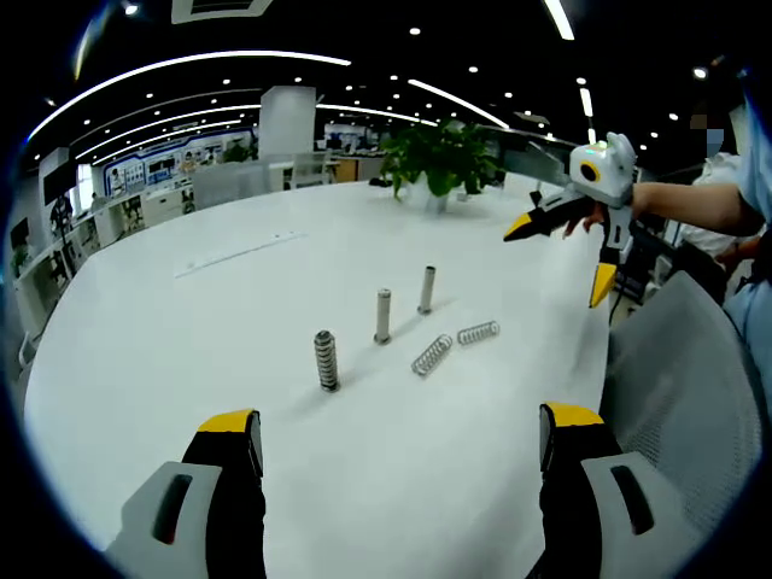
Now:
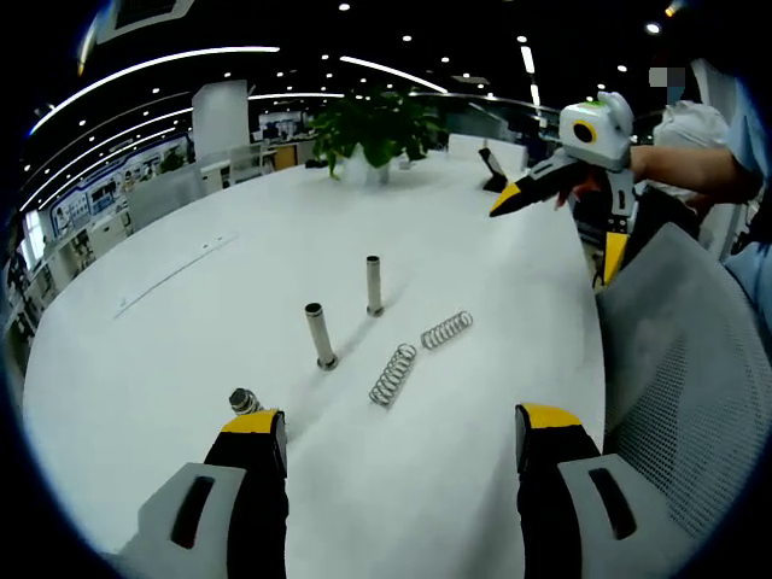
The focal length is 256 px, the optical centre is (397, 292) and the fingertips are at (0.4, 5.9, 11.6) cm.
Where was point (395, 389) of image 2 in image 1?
[431, 366]
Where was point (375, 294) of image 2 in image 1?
[427, 297]
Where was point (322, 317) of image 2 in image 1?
[389, 301]
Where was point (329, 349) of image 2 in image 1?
[387, 328]
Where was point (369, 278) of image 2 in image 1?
[425, 283]
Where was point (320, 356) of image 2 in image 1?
[378, 332]
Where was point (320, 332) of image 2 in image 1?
[384, 312]
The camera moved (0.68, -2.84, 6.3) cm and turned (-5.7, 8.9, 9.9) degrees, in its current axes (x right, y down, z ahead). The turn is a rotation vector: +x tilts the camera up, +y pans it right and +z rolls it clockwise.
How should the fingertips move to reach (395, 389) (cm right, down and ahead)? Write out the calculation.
Same point in image 1: (431, 366)
Lens distortion: small
Corrected for the turn = (431, 366) rotated by (5.7, -8.9, -9.9) degrees = (401, 335)
Parallax in y = 335 - 389 = -54 px
Pixels from centre = 335 - 292 = 43 px
Depth = (focal length * move down - pixels from centre * move ahead) / parallax = (256 * (-2.84) - 43 * 6.3) / (-54) = (-727.04 - 270.9) / (-54) = -997.94 / (-54) = 18.5 cm
Right of the camera ~ -0.1 cm
Down from the camera ~ 7.4 cm
Offset = (right, down, depth) - fingertips = (-0.1, 7.4, 18.5) - (0.4, 5.9, 11.6) = (-0.5, 1.5, 6.9) cm
Between the fingers? no
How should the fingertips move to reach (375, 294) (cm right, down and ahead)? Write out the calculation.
Same point in image 1: (427, 297)
Lens distortion: small
Corrected for the turn = (427, 297) rotated by (5.7, -8.9, -9.9) degrees = (386, 270)
Parallax in y = 270 - 294 = -24 px
Pixels from centre = 270 - 292 = -22 px
Depth = (focal length * move down - pixels from centre * move ahead) / parallax = (256 * (-2.84) - (-22) * 6.3) / (-24) = (-727.04 - (-138.6)) / (-24) = -588.44 / (-24) = 24.5 cm
Right of the camera = (x - centre x) * depth / focal length = (375 - 397) * 24.5 / 256 = -2.1 cm
Down from the camera = (y - centre y) * depth / focal length = (294 - 292) * 24.5 / 256 = 0.2 cm
Offset = (right, down, depth) - fingertips = (-2.1, 0.2, 24.5) - (0.4, 5.9, 11.6) = (-2.5, -5.7, 12.9) cm
Between the fingers? no
